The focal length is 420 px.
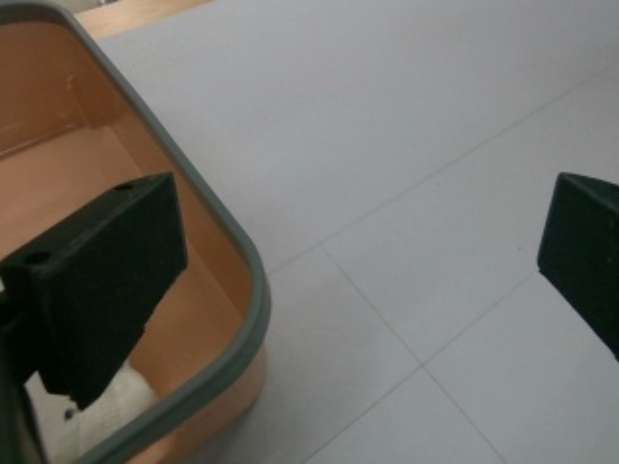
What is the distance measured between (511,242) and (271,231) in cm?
15.0

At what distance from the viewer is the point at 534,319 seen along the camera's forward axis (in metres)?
0.23

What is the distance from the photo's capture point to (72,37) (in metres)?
0.25

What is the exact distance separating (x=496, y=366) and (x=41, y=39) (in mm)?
328

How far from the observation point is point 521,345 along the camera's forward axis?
0.22m

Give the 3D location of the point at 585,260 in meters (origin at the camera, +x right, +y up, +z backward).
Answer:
(0.053, -0.005, -0.078)

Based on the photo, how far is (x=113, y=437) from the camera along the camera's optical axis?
0.384ft

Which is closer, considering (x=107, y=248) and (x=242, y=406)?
(x=107, y=248)

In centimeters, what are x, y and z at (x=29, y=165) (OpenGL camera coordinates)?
(-19.0, 4.6, -29.3)

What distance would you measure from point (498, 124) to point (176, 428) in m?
0.30

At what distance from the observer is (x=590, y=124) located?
31.6 cm

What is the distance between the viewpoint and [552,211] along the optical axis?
8.7cm

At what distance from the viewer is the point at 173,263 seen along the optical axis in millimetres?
92

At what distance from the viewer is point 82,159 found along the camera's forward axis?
0.30m

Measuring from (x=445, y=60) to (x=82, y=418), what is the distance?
1.195ft

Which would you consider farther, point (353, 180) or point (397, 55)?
point (397, 55)

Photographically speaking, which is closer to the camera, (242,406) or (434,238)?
(242,406)

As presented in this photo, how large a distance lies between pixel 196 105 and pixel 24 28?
114mm

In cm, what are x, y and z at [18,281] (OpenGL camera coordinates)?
(-4.2, -0.7, -6.2)

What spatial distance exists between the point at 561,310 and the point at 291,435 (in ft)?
0.54

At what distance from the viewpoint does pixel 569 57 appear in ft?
1.20

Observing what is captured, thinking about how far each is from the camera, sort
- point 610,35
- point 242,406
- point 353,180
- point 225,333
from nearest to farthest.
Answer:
point 242,406, point 225,333, point 353,180, point 610,35

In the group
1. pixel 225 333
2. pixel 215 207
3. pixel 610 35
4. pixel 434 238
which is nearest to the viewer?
pixel 215 207
